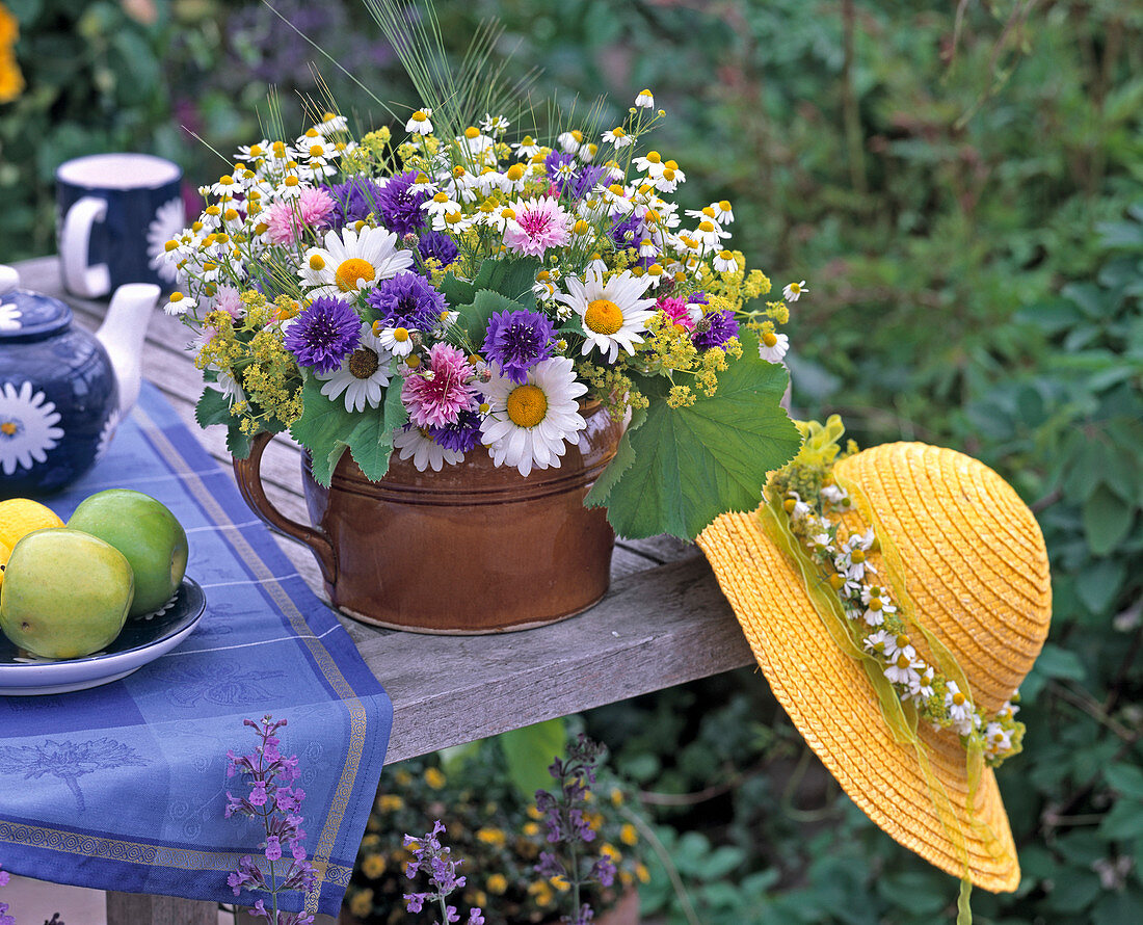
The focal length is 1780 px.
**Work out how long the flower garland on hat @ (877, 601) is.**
approximately 9.0 inches

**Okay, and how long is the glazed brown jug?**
approximately 8.4 inches

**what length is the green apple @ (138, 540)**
approximately 2.8 inches

